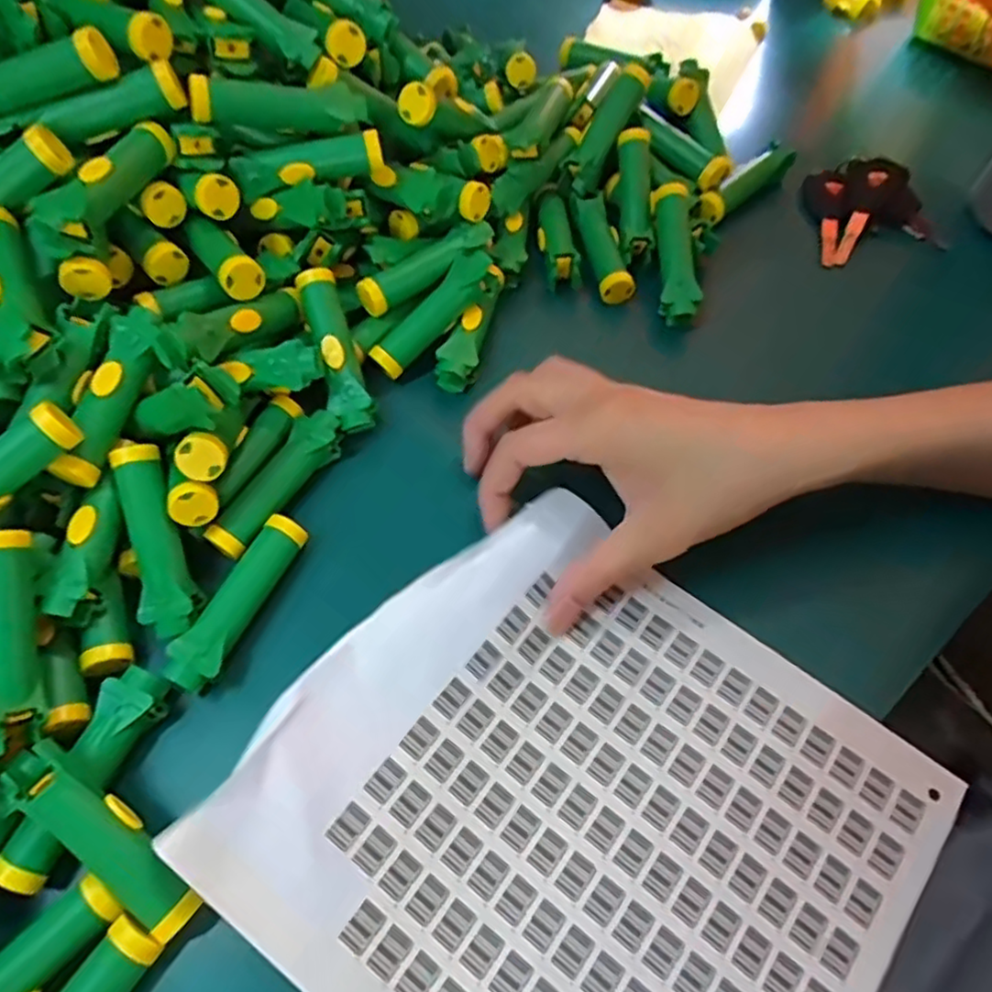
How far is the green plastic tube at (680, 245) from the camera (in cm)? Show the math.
Endpoints: (672, 181), (682, 323)
Actual span ≈ 8.2 cm
Apparent span = √((682 − 672)² + (323 − 181)²) = 142 px
Focal length ≈ 680 px
Distance = focal length × actual span ÷ apparent span = 680 × 8.2 ÷ 142 = 39.3 cm
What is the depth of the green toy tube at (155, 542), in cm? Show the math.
Endpoints: (138, 443), (172, 639)
Actual span ≈ 8.5 cm
Apparent span = √((172 − 138)² + (639 − 443)²) = 199 px
Distance = focal length × actual span ÷ apparent span = 680 × 8.5 ÷ 199 = 29.0 cm
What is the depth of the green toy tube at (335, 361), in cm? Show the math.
Endpoints: (308, 269), (360, 431)
Actual span ≈ 8.6 cm
Apparent span = √((360 − 308)² + (431 − 269)²) = 170 px
Distance = focal length × actual span ÷ apparent span = 680 × 8.6 ÷ 170 = 34.4 cm
